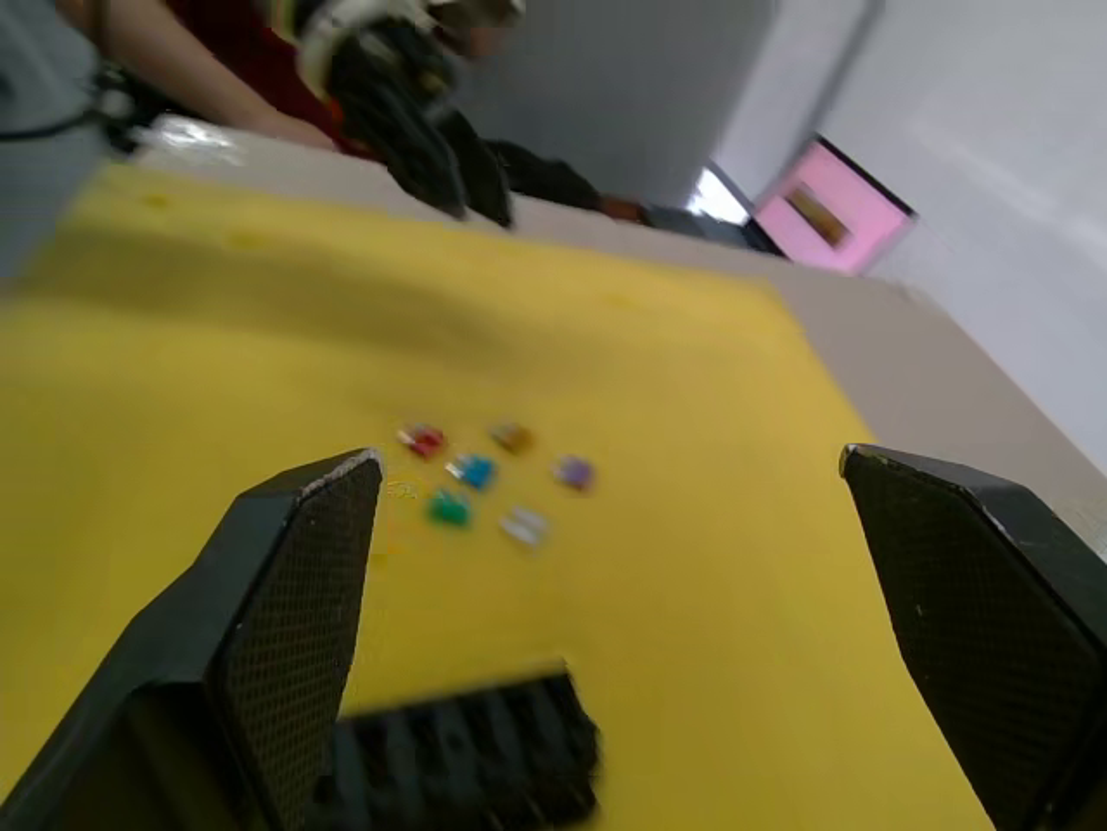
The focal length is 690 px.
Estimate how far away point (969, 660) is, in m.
0.073
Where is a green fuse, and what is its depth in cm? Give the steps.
Pixel: (447, 506)
Edges: (430, 501), (470, 514)
Span in pixels = √((470 - 430)² + (514 - 501)²) = 42 px
Real span ≈ 1.8 cm
Depth = focal length · real span / span in pixels = 690 · 1.8 / 42 = 29.6 cm
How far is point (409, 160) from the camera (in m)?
0.325
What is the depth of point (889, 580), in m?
0.091
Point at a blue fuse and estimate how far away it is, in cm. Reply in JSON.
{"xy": [474, 471], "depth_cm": 32.3}
